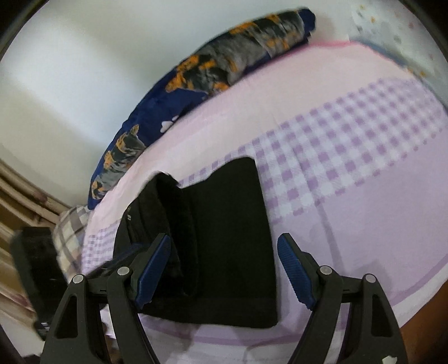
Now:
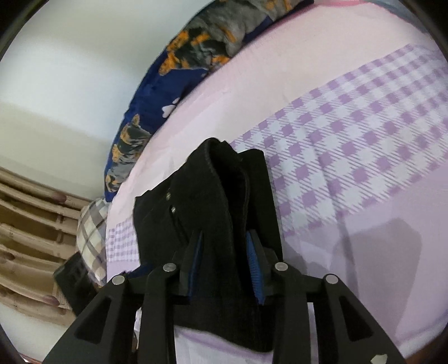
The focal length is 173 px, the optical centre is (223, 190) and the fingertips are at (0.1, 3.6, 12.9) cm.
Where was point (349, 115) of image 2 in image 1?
[325, 134]
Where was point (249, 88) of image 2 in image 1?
[244, 113]
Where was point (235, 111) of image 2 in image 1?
[231, 130]
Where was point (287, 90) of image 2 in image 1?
[277, 115]
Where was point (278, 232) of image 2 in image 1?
[267, 221]
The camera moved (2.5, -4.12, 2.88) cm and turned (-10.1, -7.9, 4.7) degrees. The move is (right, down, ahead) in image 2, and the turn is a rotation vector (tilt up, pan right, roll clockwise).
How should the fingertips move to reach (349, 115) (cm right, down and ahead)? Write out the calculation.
In image 1: (325, 134)
Lens distortion: too large to triangulate
Depth by eye ≈ 12.0 cm
Right of the camera ≈ 12.1 cm
Down from the camera ≈ -7.1 cm
From the fingertips = (right, down, depth) − fingertips = (12.1, -7.1, 12.0) − (0.1, 3.6, 12.9) = (12.0, -10.7, -0.9) cm
Between the fingers? no
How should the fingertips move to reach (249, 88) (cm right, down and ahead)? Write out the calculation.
In image 1: (244, 113)
Lens distortion: too large to triangulate
Depth by eye ≈ 23.5 cm
Right of the camera ≈ 4.1 cm
Down from the camera ≈ -15.9 cm
From the fingertips = (right, down, depth) − fingertips = (4.1, -15.9, 23.5) − (0.1, 3.6, 12.9) = (4.0, -19.5, 10.6) cm
Between the fingers? no
